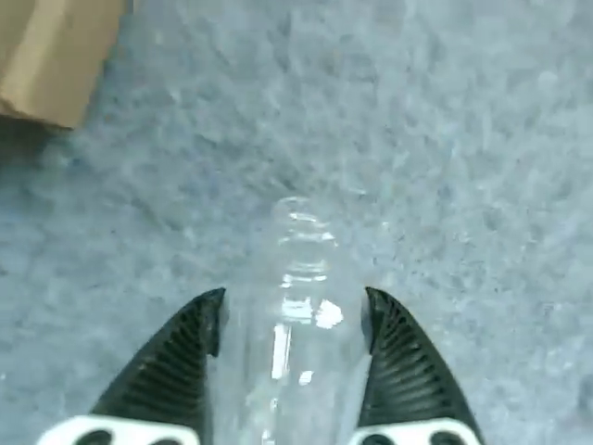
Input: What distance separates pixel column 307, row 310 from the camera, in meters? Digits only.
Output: 0.138
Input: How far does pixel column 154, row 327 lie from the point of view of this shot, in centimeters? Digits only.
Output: 13.9
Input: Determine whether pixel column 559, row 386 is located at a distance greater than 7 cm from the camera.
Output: Yes
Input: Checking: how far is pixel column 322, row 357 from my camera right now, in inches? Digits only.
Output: 5.5
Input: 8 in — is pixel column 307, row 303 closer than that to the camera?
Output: Yes
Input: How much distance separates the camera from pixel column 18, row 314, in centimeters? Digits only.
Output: 13.0
